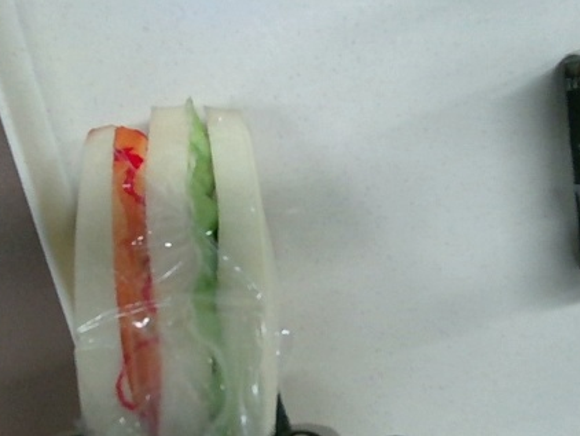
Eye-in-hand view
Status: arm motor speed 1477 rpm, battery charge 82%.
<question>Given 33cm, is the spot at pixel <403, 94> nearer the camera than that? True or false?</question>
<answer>true</answer>
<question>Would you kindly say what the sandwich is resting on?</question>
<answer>The sandwich is resting on a pale, flat tabletop.</answer>
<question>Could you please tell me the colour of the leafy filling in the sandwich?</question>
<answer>The leafy filling is green.</answer>
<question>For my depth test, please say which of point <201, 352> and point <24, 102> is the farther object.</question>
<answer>point <24, 102></answer>
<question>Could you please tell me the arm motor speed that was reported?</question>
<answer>The reported arm motor speed is 1477 rpm.</answer>
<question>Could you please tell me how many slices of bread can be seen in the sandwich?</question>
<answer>There are three slices of bread in the sandwich.</answer>
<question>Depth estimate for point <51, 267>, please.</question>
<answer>about 17.1cm</answer>
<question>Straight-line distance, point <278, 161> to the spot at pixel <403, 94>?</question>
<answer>about 4.7cm</answer>
